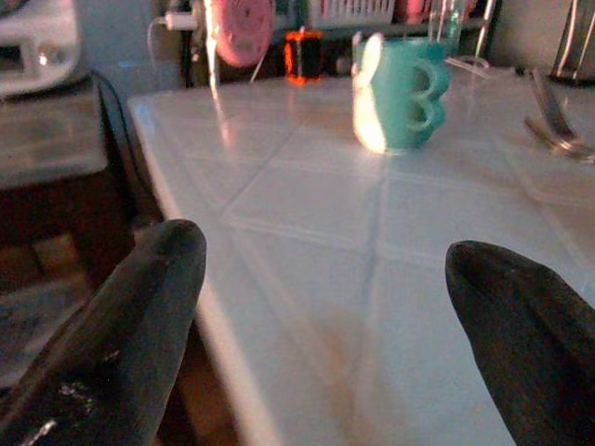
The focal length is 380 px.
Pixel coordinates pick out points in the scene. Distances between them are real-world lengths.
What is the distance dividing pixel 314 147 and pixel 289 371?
0.260 m

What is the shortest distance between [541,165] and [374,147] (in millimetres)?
135

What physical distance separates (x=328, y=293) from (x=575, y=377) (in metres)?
0.130

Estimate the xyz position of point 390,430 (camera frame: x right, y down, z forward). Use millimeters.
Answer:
(29, 68, 122)

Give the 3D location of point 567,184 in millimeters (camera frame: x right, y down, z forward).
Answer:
(192, -27, 271)

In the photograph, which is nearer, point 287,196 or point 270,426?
point 270,426

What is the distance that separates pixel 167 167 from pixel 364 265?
0.734 ft

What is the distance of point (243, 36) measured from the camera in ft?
2.127

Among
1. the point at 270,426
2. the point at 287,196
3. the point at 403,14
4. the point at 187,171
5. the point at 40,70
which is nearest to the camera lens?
the point at 270,426

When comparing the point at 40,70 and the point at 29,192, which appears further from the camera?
the point at 40,70

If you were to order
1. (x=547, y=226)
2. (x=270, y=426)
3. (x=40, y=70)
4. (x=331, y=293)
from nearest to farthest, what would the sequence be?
(x=270, y=426), (x=331, y=293), (x=547, y=226), (x=40, y=70)

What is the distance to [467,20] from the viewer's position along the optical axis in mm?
917

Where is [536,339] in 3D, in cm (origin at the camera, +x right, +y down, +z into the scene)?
(4.1, 2.1, 6.6)

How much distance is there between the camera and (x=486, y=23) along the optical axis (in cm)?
90.9

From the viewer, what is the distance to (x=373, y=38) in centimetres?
29.0

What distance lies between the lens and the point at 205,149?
1.257 ft

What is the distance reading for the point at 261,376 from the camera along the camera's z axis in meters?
0.145

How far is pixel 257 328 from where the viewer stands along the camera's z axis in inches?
6.56

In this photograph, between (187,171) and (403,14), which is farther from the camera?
(403,14)

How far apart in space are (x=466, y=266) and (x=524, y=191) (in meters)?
0.213

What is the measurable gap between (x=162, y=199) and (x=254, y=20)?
0.492 meters

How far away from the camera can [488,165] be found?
310 mm

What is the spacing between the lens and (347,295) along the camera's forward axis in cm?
18.2
